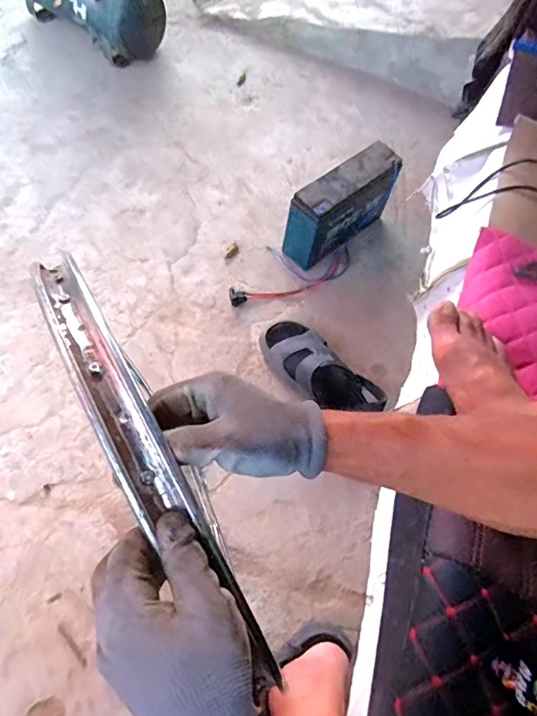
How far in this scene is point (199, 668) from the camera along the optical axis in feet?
0.840

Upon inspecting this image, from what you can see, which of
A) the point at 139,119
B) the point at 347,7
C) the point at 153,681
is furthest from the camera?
the point at 347,7

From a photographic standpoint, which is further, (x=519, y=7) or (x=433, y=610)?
(x=519, y=7)

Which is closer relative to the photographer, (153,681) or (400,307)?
(153,681)

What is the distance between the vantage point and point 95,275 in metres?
0.977

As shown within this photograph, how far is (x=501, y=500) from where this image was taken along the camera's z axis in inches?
13.35

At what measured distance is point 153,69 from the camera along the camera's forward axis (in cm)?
130.6

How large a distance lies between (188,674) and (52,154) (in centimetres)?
119.7

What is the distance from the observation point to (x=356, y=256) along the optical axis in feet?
3.520

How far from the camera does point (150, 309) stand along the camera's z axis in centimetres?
94.6

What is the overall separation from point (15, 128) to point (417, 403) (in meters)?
1.170

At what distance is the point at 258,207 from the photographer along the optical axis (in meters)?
1.119

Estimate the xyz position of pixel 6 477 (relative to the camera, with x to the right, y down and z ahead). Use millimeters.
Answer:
(-429, 196, 785)

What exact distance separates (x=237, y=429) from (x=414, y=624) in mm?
285

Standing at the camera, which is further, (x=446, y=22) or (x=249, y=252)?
(x=446, y=22)

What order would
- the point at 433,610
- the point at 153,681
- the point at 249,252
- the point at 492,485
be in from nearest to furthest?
the point at 153,681
the point at 492,485
the point at 433,610
the point at 249,252

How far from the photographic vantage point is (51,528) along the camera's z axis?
75.9cm

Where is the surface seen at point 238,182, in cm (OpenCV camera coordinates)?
(-7.0, -41.1, 112.6)

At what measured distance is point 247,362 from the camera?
3.001ft

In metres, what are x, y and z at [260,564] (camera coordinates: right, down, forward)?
(-0.013, 0.321, 0.746)

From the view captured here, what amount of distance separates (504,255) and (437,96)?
2.989 ft

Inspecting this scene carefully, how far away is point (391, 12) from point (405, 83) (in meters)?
0.183

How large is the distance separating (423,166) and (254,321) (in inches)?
29.40
